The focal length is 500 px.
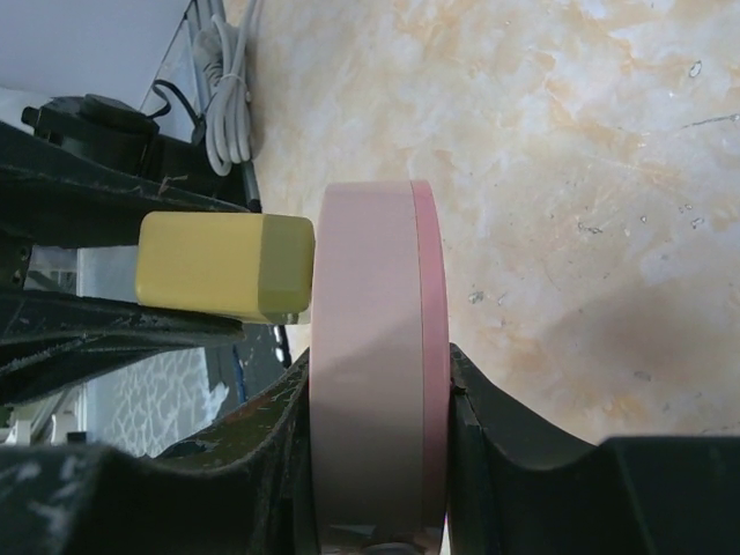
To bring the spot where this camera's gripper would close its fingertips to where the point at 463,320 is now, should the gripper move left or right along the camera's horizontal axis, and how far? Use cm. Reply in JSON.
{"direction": "right", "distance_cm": 4.0}

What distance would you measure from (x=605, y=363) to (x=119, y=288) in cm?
67.5

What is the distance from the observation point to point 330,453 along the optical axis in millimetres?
69

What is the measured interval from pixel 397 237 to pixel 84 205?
91 millimetres

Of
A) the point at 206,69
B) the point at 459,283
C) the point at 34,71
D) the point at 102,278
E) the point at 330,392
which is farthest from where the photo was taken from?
the point at 102,278

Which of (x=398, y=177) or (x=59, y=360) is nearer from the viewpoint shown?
(x=59, y=360)

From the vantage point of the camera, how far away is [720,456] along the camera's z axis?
32mm

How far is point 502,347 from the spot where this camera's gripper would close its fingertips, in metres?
0.097

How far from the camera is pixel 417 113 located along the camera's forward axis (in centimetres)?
29.3

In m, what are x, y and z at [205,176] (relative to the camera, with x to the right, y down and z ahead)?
(-0.147, -0.091, 0.459)

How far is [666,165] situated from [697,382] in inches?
3.16

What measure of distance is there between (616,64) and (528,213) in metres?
0.071

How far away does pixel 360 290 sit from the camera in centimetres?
9.8

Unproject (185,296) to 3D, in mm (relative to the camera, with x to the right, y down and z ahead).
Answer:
(-47, 5, 132)

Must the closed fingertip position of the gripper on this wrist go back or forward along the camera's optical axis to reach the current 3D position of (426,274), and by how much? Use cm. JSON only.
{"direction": "back", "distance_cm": 5.0}

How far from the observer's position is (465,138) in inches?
10.27

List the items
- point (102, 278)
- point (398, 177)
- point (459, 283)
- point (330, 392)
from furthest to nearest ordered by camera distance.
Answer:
point (102, 278) → point (398, 177) → point (459, 283) → point (330, 392)

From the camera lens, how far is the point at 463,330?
0.809ft

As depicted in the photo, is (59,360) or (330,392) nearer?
(330,392)

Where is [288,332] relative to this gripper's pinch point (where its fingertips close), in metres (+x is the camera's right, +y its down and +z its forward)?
(-0.066, 0.019, 0.222)

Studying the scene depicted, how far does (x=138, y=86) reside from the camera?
0.723 m

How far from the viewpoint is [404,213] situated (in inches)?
4.21

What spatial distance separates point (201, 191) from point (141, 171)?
0.054 m

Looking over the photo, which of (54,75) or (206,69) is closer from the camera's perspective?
(206,69)

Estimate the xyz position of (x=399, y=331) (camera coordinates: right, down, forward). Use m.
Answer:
(0.006, 0.010, 0.093)

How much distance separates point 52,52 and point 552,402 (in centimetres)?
74.1

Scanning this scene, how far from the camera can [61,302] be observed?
126 mm
